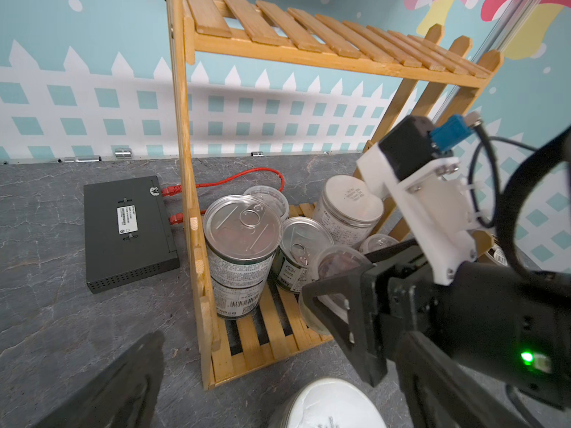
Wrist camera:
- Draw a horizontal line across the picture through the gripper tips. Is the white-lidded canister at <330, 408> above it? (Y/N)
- N.
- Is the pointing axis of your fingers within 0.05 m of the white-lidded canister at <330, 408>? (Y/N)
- N.
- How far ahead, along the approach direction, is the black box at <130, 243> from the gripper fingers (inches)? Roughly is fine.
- 8 in.
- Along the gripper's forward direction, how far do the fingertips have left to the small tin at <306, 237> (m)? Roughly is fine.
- 0.20 m.
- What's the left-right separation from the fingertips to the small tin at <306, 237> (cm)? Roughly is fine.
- Right by 4 cm.
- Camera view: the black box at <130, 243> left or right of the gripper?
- Left.
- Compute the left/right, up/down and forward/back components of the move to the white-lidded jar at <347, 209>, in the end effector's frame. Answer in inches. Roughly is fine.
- Right by 3 in, down by 2 in and forward by 8 in.
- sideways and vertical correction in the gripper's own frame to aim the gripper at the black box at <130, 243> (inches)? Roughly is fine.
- Left by 7 in and down by 4 in.
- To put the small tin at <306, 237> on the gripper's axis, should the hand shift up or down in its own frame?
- Down.
